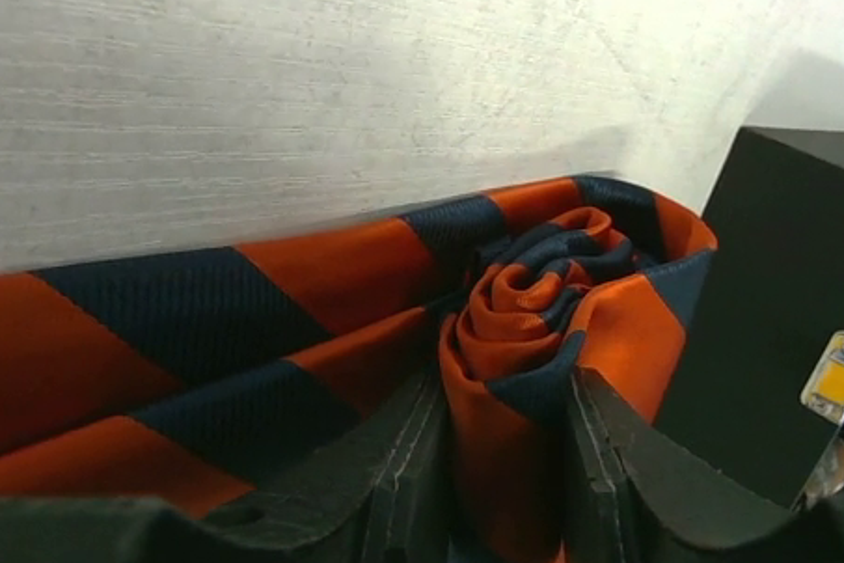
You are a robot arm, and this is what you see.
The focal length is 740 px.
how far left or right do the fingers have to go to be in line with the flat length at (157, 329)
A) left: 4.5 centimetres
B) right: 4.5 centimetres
A
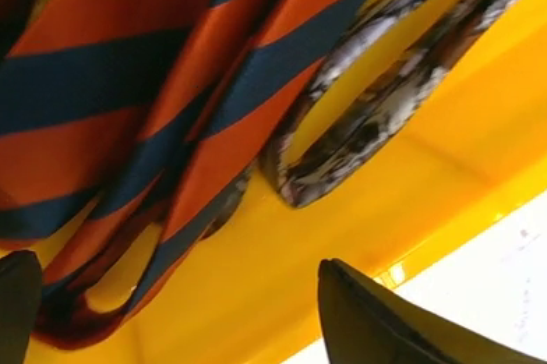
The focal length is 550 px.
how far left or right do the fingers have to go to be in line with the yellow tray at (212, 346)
Right: 1.1 centimetres
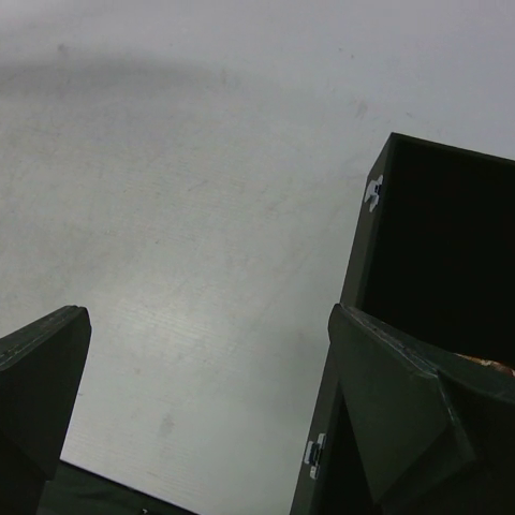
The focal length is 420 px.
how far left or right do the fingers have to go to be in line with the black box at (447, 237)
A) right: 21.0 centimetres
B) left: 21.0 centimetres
A
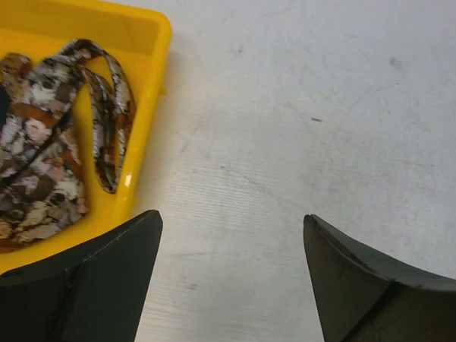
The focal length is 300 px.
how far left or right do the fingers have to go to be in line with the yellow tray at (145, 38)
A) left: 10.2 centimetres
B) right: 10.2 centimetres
A
